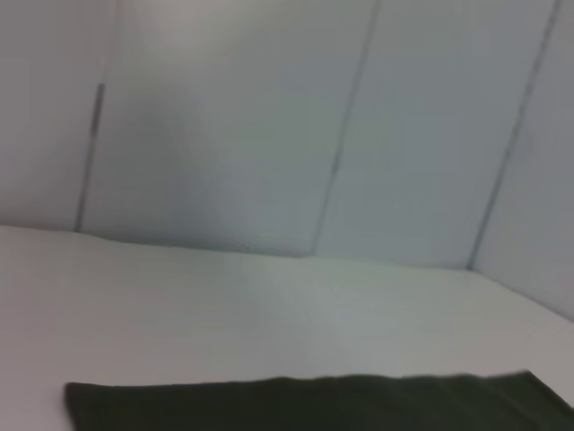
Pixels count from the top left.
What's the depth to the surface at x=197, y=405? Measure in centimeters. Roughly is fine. about 45cm
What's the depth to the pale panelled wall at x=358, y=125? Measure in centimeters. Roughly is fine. about 93cm
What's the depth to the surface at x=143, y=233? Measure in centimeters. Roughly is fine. about 84cm
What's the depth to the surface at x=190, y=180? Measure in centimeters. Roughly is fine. about 85cm
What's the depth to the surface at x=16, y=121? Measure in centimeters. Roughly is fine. about 74cm
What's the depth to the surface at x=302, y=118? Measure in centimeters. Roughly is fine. about 89cm
